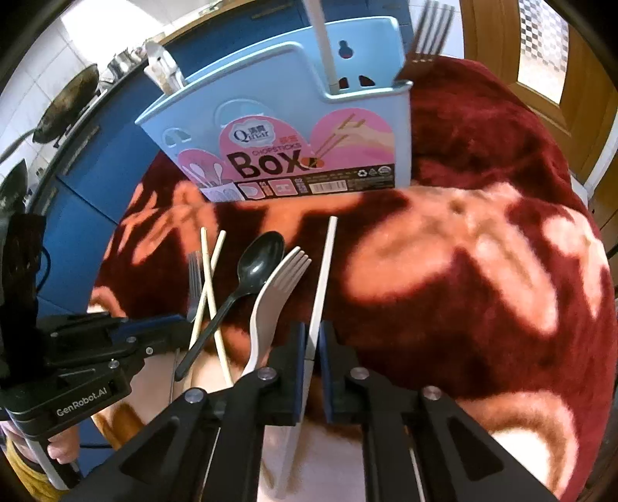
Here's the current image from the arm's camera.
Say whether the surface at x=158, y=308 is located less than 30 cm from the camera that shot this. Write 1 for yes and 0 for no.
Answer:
1
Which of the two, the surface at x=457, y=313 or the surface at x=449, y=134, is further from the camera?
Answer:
surface at x=449, y=134
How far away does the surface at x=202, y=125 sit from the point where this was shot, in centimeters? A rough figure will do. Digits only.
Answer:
12
